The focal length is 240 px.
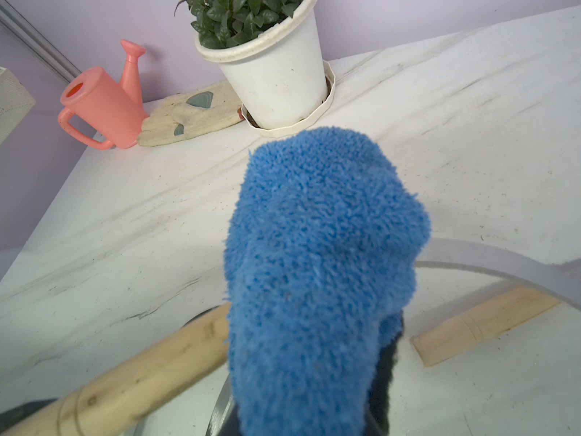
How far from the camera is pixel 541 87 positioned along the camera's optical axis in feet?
0.927

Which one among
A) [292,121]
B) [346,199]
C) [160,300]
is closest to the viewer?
[346,199]

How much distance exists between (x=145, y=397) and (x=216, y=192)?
31.4cm

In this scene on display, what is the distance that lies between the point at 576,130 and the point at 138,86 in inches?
27.51

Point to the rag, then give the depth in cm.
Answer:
(321,264), 5.8 cm

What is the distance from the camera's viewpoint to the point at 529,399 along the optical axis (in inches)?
7.10

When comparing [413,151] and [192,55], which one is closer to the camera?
[413,151]

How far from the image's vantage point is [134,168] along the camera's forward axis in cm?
49.5

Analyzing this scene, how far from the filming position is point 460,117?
0.301 meters

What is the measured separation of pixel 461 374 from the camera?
0.655ft

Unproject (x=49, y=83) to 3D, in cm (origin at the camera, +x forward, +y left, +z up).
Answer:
(57.1, 55.8, 29.2)

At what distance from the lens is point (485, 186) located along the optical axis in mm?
255

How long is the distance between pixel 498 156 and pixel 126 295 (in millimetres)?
502

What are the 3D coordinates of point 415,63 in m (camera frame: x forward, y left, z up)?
(0.366, -0.194, 0.222)

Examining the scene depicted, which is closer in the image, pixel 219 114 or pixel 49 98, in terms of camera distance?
pixel 219 114

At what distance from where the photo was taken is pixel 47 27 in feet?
1.719

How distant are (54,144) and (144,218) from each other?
38.4 cm

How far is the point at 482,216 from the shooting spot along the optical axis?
24.4 cm
